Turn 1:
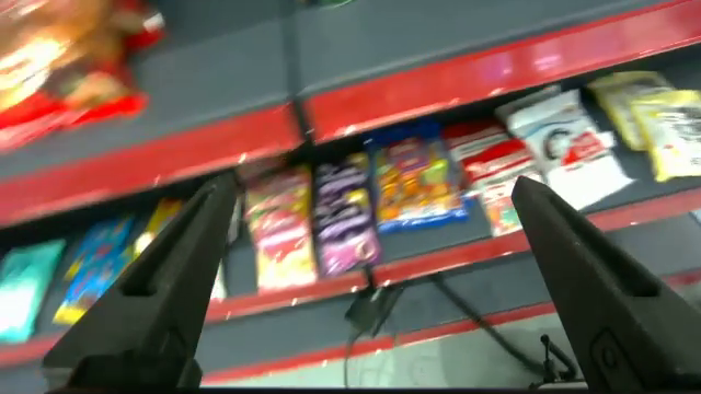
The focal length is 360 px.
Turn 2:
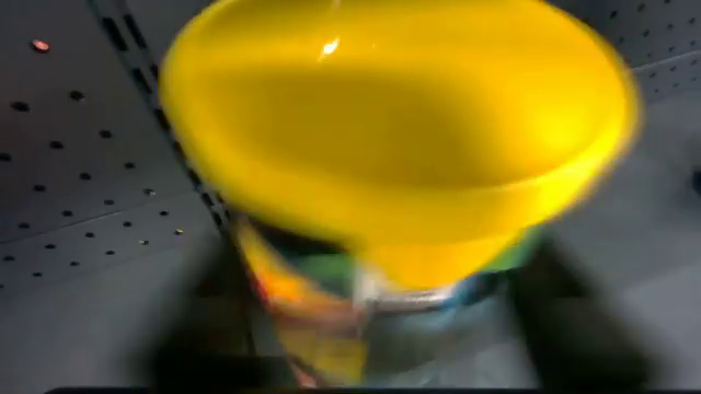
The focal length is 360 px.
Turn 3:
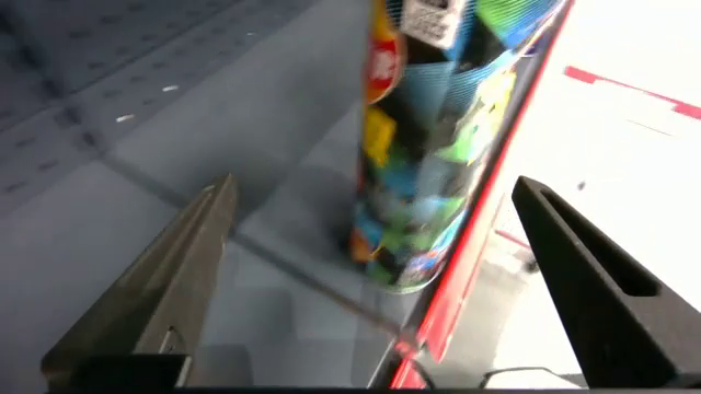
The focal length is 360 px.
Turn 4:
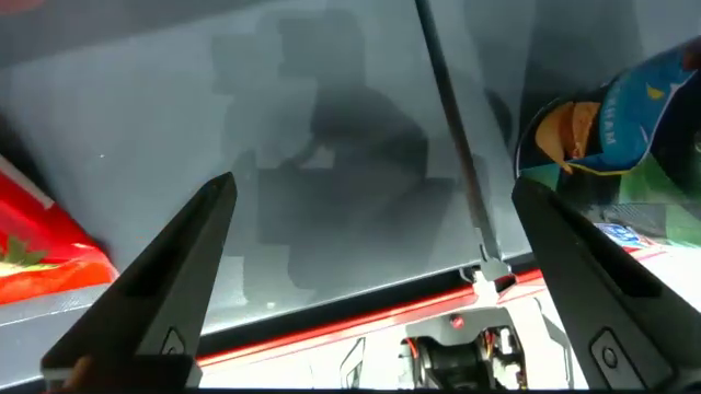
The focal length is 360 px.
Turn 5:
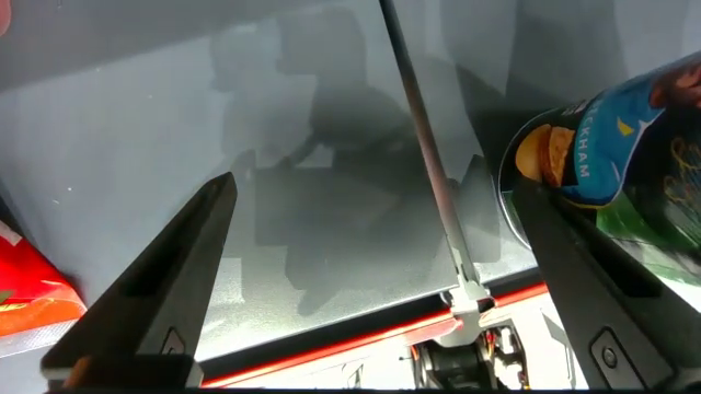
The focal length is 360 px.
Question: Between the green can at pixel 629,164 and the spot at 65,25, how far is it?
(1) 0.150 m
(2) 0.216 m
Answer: 2

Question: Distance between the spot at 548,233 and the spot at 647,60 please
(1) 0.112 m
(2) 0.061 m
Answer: 1

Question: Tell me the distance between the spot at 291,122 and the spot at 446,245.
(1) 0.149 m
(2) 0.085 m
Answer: 2

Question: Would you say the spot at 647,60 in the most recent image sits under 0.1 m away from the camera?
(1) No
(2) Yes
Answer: 1

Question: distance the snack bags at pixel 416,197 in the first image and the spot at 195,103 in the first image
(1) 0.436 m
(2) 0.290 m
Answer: 1

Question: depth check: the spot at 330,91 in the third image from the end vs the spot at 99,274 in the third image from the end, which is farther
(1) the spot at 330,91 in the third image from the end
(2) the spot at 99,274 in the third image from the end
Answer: 1

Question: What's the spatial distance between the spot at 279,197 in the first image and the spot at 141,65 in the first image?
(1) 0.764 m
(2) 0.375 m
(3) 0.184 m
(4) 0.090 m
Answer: 2

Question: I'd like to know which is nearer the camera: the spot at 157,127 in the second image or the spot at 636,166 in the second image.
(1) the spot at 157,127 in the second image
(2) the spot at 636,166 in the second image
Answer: 1

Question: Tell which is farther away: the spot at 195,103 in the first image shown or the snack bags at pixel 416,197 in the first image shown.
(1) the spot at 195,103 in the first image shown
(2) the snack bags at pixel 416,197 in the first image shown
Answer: 2

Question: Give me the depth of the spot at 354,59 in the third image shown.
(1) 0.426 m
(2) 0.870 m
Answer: 1

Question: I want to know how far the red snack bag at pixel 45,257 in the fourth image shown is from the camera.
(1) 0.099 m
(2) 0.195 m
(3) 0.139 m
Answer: 3

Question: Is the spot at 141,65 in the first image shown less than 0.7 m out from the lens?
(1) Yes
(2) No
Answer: 1

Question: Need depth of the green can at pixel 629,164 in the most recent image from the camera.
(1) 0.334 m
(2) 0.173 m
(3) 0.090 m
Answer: 3

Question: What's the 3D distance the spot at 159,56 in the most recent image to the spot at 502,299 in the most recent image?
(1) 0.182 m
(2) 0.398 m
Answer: 1

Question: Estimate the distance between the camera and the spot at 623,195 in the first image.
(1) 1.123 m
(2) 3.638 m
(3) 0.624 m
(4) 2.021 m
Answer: 3

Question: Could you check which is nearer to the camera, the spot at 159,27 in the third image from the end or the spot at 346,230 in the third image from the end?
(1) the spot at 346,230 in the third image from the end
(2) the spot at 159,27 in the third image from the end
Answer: 1

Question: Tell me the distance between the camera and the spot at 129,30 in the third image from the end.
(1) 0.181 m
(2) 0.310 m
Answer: 2

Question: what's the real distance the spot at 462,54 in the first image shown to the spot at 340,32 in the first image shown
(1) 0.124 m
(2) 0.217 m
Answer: 1

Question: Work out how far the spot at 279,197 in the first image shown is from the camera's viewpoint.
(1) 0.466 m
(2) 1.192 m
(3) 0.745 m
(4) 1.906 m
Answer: 3

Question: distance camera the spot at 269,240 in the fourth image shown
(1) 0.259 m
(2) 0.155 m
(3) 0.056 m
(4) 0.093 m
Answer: 2

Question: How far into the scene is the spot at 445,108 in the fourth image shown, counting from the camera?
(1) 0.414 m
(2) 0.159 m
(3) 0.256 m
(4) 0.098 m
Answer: 2

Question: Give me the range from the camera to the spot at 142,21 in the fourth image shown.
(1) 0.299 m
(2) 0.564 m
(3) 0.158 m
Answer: 3

